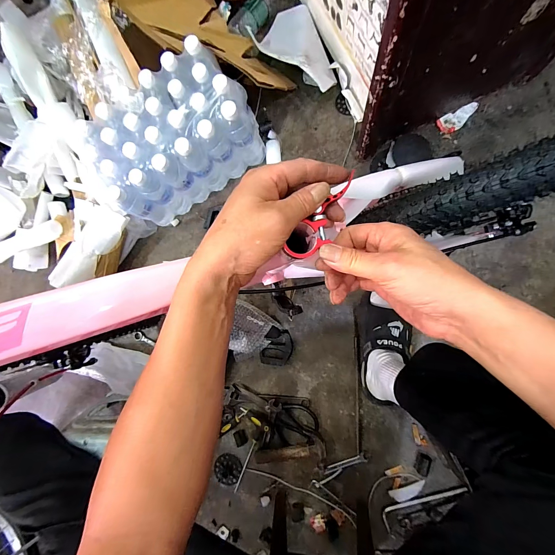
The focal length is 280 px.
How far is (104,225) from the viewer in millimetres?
723

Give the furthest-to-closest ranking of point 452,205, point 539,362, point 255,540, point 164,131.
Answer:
1. point 255,540
2. point 164,131
3. point 452,205
4. point 539,362

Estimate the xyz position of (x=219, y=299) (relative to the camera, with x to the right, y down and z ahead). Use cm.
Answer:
(-5.0, 1.9, 24.0)

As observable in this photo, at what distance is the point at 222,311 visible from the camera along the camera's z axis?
0.246 m

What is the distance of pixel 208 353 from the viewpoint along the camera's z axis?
0.788 feet

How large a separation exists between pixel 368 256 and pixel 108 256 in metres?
0.739

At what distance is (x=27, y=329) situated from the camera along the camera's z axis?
0.228m

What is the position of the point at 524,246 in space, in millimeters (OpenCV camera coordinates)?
(586, -73, 660)

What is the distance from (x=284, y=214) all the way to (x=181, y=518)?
0.265 metres

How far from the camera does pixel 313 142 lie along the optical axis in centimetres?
76.8

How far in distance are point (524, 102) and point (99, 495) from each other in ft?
3.489

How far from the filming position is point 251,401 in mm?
727

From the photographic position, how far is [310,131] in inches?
30.39

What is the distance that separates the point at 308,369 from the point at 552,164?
600 millimetres

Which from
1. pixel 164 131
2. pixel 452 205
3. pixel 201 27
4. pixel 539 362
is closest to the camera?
pixel 539 362

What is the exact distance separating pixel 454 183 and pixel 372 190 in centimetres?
9.4

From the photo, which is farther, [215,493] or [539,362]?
[215,493]

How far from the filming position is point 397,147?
0.705 metres

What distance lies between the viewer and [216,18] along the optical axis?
32.25 inches

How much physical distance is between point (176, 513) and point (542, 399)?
0.951 feet

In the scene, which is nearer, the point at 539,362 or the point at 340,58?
the point at 539,362

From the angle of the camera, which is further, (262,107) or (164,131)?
(262,107)

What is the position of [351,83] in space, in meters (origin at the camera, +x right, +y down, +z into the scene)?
(0.189, -0.495, 0.708)
